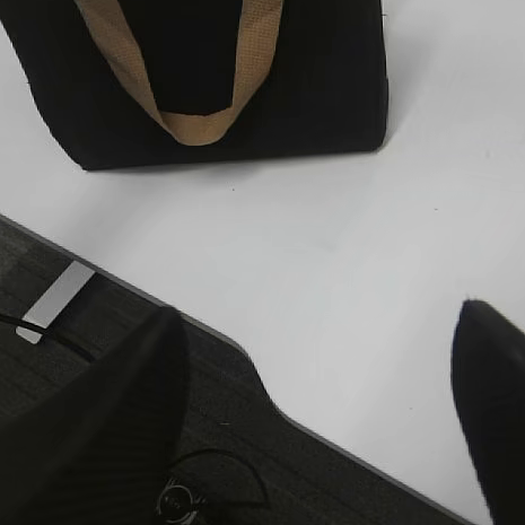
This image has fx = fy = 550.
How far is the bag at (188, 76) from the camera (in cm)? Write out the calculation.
Actual span ≈ 23.5 cm
Opposite edges: (26, 76), (386, 76)
Span in pixels = 386 - 26 = 360 px
Depth = focal length · actual span / span in pixels = 550 · 23.5 / 360 = 35.9 cm
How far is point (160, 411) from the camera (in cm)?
10.2
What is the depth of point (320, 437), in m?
0.315
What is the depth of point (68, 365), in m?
1.142
